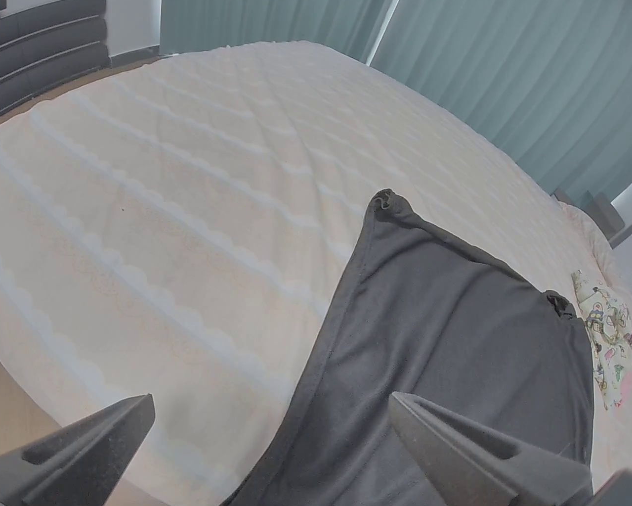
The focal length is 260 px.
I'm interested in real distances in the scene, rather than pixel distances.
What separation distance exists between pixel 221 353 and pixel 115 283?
0.102 metres

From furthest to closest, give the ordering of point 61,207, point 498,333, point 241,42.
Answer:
point 241,42, point 498,333, point 61,207

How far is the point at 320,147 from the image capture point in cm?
39.4

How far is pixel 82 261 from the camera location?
157 mm

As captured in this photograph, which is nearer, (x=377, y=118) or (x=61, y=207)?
(x=61, y=207)

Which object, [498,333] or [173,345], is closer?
[173,345]

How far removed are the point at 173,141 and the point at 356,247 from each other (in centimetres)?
26.4

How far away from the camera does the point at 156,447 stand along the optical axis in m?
0.116

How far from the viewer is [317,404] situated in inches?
6.61

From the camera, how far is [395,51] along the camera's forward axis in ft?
4.077

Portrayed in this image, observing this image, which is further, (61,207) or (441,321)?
(441,321)

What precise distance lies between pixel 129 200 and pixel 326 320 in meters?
0.223

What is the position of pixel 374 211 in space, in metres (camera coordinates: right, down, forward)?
(0.074, -0.051, 0.323)

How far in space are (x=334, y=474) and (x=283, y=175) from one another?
12.15 inches

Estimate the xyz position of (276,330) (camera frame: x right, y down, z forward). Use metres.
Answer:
(-0.030, 0.061, 0.196)

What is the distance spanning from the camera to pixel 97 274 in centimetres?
15.8

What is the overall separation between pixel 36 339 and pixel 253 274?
18.6cm

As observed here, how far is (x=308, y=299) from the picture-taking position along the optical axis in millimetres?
224

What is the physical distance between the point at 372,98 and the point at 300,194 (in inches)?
22.78

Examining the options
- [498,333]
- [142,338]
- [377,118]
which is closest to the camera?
[142,338]

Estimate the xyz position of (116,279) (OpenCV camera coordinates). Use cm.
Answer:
(-15.6, 1.9, 16.3)

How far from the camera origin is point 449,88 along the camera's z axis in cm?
127.9

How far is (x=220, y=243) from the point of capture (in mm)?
223
